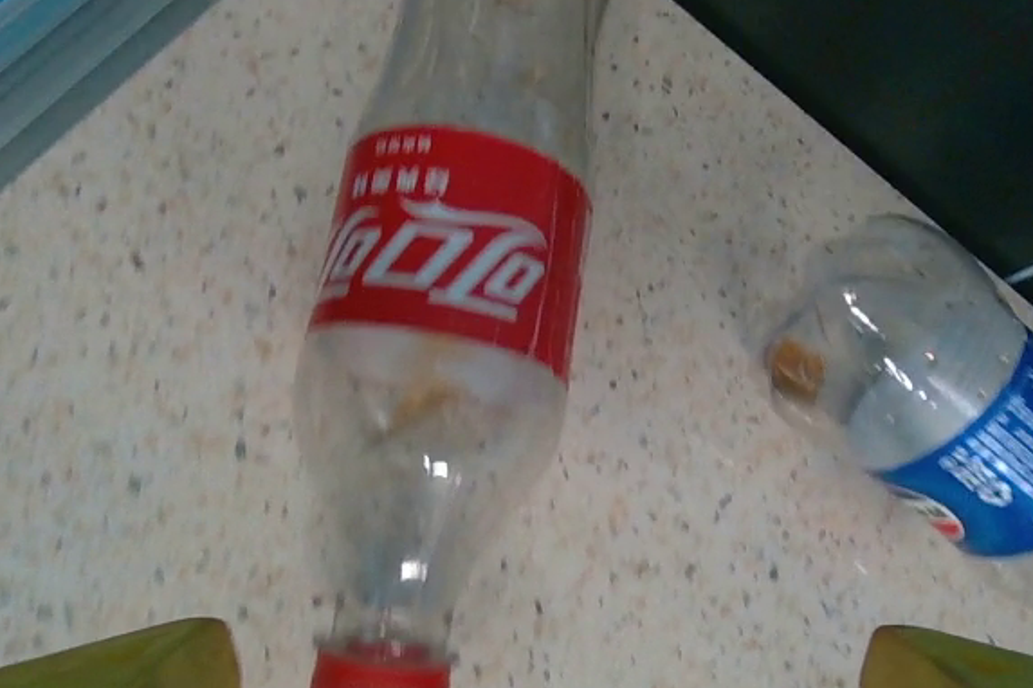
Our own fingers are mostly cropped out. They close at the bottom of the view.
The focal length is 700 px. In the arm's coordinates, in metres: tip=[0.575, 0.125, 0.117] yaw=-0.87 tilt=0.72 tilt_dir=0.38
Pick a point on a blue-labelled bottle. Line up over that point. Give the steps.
Blue-labelled bottle: pixel (970, 433)
Where the gripper would land: (448, 606)
Offset right in the image ≈ 0.120 m
Offset up in the image ≈ 0.044 m
Image right, in the arm's axes = (cos(yaw), sin(yaw)) = (cos(-0.87), sin(-0.87)) = (0.645, -0.764)
Image up, in the arm's axes = (-sin(yaw), cos(yaw)) = (0.764, 0.645)
Move = offset right × image right + offset up × image up = 0.120 × (0.645, -0.764) + 0.044 × (0.764, 0.645) = (0.111, -0.063) m
New position = tip + move = (0.575, 0.125) + (0.111, -0.063) = (0.686, 0.062) m
Length of the move = √(0.111² + (-0.063)²) = 0.128 m
Lined up before moving (within 0.02 m)? 0.128 ≥ 0.02, so no
